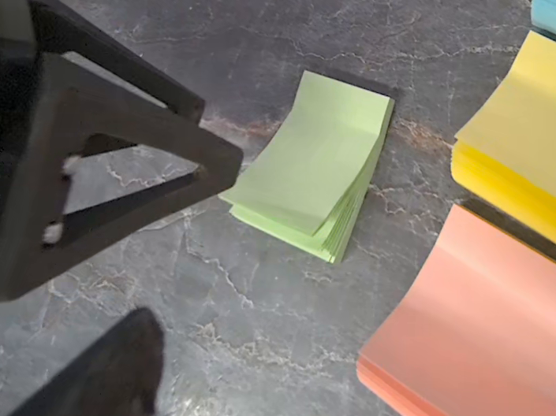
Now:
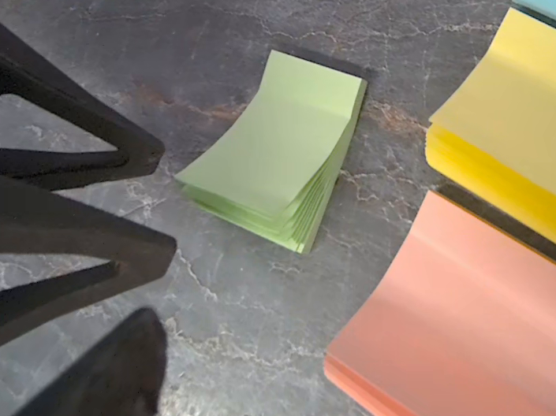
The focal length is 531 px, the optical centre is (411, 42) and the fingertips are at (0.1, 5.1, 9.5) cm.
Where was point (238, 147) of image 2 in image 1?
[273, 162]
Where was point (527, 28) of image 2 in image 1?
[546, 50]
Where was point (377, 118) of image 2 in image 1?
[404, 135]
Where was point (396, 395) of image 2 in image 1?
[427, 396]
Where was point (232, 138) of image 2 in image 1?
[267, 153]
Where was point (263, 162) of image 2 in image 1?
[296, 176]
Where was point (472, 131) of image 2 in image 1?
[495, 148]
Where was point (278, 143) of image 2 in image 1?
[311, 158]
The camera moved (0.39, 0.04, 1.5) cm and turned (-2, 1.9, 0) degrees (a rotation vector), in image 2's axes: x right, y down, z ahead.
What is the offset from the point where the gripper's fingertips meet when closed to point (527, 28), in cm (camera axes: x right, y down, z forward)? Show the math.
Same point in image 1: (546, 50)
Lens distortion: small
With the camera's turn undone = (546, 50) rotated by (2, -1.9, 0) degrees = (527, 31)
Parallax in y = 31 - 28 = 3 px, too small to triangulate
Depth ~ 23.8 cm
Right of the camera = (x - centre x) * depth / focal length = (527 - 411) * 23.8 / 531 = 5.2 cm
Down from the camera = (y - centre y) * depth / focal length = (28 - 42) * 23.8 / 531 = -0.6 cm
Offset = (right, down, depth) - fingertips = (5.2, -0.6, 23.8) - (0.1, 5.1, 9.5) = (5.1, -5.7, 14.3) cm
Between the fingers? no
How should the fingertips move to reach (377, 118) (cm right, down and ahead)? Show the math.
Same point in image 1: (404, 135)
Lens distortion: small
With the camera's turn undone = (404, 135) rotated by (2, -1.9, 0) degrees = (386, 116)
Parallax in x = 386 - 377 = 9 px, too small to triangulate
Depth ~ 25.0 cm
Right of the camera ~ -1.6 cm
Down from the camera ~ 3.4 cm
Offset = (right, down, depth) - fingertips = (-1.6, 3.4, 25.0) - (0.1, 5.1, 9.5) = (-1.7, -1.7, 15.5) cm
Between the fingers? no
